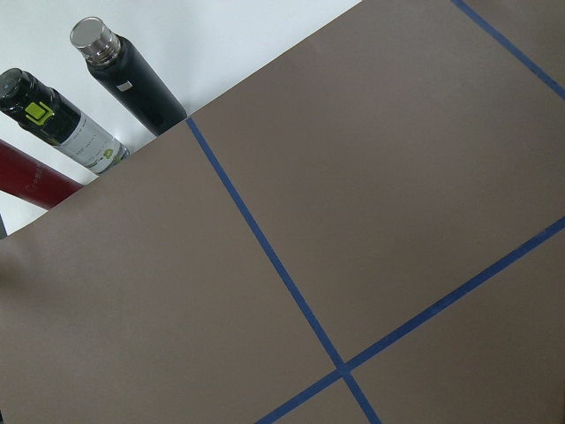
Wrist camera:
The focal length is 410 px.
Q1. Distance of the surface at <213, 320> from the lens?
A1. 0.504 meters

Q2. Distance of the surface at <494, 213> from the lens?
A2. 0.473 meters

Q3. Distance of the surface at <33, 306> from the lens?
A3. 0.562 meters

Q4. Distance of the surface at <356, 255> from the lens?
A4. 0.492 meters

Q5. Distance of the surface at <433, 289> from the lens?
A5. 0.463 meters

